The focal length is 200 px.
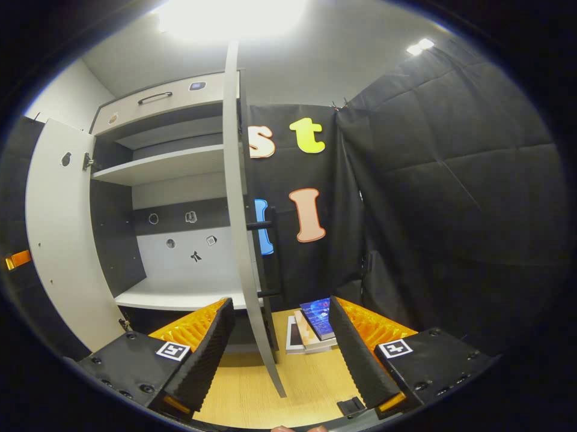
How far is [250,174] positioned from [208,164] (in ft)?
0.614

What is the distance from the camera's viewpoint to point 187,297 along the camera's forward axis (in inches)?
17.76

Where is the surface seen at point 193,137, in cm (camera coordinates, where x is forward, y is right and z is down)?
(59.5, -34.3, -32.9)

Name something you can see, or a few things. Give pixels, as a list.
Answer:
- wooden tabletop (249, 390)

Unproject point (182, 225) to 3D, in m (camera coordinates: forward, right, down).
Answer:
(0.626, -0.384, 0.039)

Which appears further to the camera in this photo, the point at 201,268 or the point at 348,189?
the point at 348,189

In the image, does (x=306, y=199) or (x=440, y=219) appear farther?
(x=306, y=199)

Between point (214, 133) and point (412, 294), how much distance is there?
1.148 m

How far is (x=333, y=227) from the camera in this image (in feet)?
3.570

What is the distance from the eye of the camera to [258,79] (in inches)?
40.93

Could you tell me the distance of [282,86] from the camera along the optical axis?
1081 millimetres

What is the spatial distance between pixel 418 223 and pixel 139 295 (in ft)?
3.448

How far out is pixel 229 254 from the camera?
0.670 m

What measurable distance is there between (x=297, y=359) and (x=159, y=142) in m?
1.031

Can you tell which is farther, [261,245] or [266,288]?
[261,245]

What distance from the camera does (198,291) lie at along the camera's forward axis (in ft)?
1.638

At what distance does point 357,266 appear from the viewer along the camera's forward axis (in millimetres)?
1037

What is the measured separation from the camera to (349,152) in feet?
3.489
